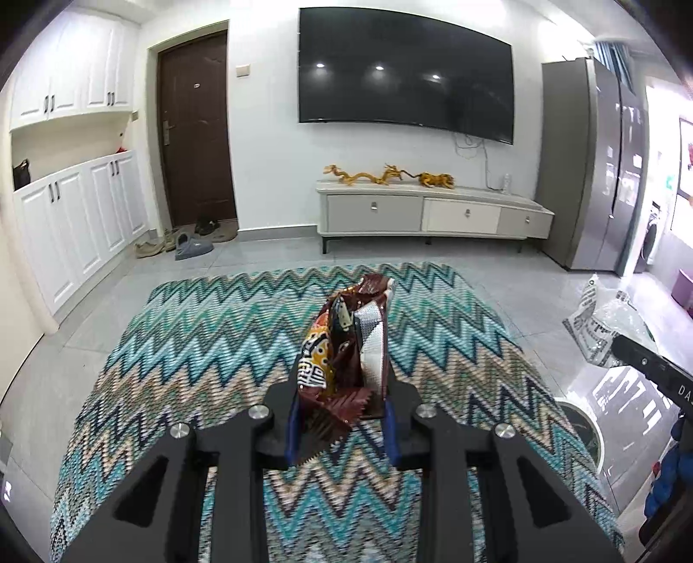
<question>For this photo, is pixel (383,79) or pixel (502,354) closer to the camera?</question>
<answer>Pixel (502,354).</answer>
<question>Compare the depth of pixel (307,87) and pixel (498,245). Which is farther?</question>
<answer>Pixel (498,245).</answer>
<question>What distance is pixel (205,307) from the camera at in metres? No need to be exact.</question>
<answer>0.4 meters.</answer>
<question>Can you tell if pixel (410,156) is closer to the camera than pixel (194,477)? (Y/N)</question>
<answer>N.</answer>
